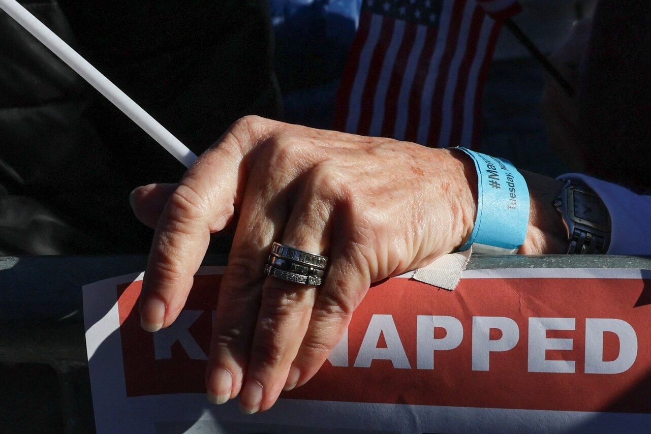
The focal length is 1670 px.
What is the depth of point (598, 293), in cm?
53.7
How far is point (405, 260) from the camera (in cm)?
56.7
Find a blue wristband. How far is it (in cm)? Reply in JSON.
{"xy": [498, 207], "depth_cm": 62.2}
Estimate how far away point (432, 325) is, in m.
0.553
